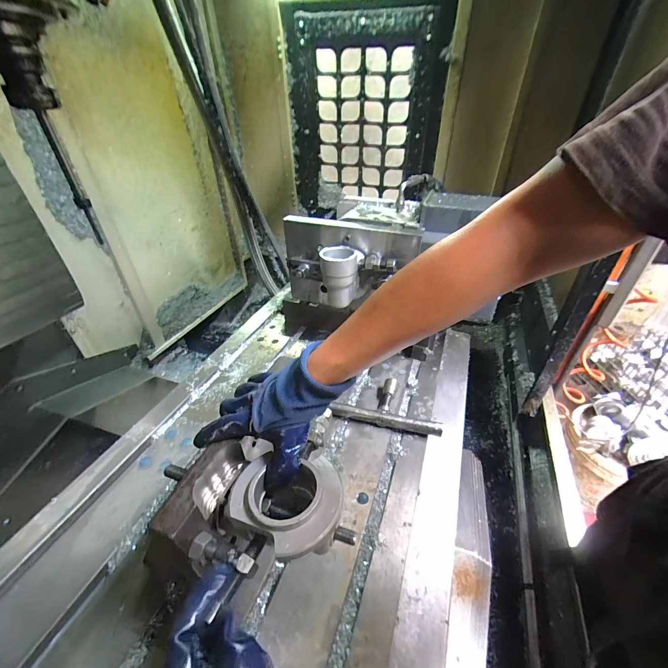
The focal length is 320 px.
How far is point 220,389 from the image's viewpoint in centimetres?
70.2

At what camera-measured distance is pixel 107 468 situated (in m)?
0.56

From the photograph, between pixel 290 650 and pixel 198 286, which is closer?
pixel 290 650

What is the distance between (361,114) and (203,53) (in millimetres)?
517

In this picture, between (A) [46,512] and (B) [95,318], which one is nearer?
(A) [46,512]

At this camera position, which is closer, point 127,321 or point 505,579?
point 505,579

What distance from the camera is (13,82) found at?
0.39 metres

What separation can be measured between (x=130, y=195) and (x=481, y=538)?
1.46 m

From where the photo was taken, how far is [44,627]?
388 mm

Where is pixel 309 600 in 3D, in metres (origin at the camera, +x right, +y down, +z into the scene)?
(-0.030, 0.346, 0.401)

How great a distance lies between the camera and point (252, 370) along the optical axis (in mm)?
743

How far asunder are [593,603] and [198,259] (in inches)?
63.07

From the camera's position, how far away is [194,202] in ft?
4.57

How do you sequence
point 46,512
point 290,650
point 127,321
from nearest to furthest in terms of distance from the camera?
1. point 290,650
2. point 46,512
3. point 127,321

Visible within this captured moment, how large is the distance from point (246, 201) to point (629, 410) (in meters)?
1.36

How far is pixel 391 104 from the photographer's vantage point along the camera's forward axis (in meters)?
1.18

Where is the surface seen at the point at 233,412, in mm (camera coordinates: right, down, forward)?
(-114, 91, 372)

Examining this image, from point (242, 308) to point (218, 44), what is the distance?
111.2 centimetres

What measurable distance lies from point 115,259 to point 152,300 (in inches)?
8.02

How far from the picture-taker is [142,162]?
117.4cm

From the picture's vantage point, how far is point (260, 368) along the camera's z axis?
756 millimetres

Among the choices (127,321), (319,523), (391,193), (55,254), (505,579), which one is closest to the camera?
(319,523)

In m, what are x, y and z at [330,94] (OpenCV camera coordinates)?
(-0.008, -0.872, 1.235)
